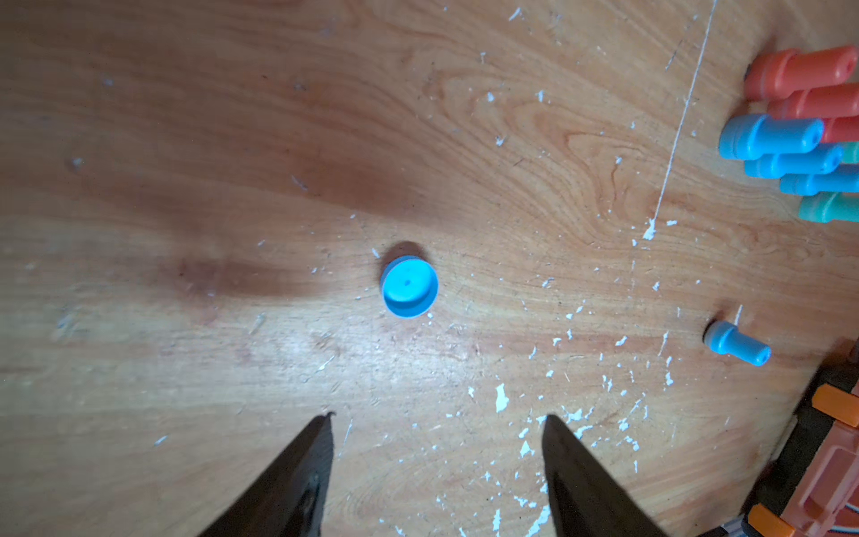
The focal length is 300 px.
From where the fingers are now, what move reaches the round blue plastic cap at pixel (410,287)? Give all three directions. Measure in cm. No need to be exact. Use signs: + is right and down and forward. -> (-1, -1, 6)
